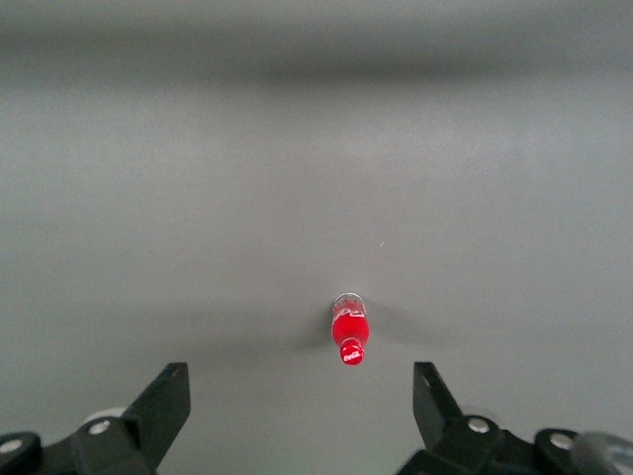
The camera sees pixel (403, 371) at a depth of 66.5 cm.
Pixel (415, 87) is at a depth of 58.7 cm.
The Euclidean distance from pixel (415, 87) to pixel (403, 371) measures 45.8 cm.
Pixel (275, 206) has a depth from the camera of 61.5 cm.
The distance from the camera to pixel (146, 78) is 59.2 cm.
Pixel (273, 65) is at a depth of 58.5 cm.
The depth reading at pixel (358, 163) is 60.4 cm.
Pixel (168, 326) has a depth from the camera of 64.8 cm.
